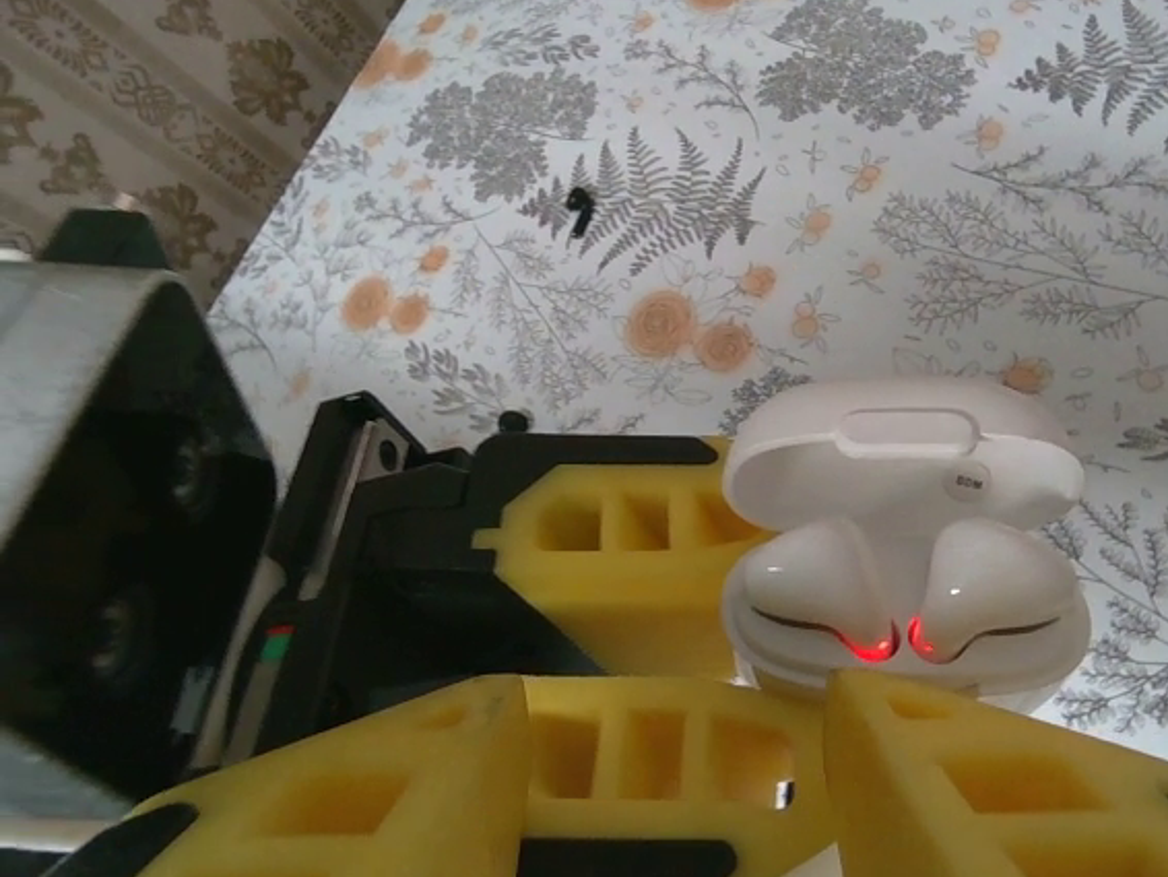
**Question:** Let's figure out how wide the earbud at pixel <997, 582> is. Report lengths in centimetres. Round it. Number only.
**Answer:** 2

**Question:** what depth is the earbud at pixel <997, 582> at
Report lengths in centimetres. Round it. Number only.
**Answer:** 9

